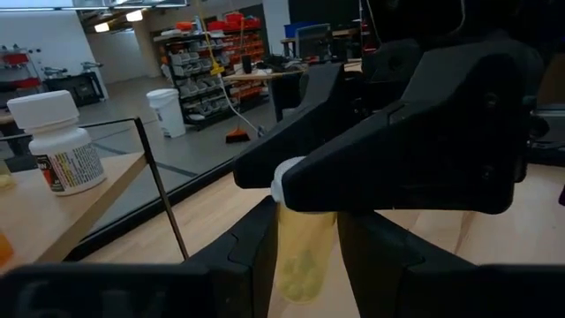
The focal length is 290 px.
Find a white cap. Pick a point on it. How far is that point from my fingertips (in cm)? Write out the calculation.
Where the fingertips would meet: at (310, 211), depth ≈ 11.0 cm
White cap: at (46, 109), depth ≈ 17.0 cm
Ahead = object depth - fingertip depth = 17.0 - 11.0 = 6.0 cm
Right of the fingertips ≈ -15.4 cm
Down from the fingertips ≈ -5.1 cm
Total distance = √(ahead² + right² + down²) = √(6.0² + (-15.4)² + (-5.1)²) = 17.3 cm
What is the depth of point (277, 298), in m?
0.27
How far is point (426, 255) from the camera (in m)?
0.06
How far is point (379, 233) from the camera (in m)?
0.07
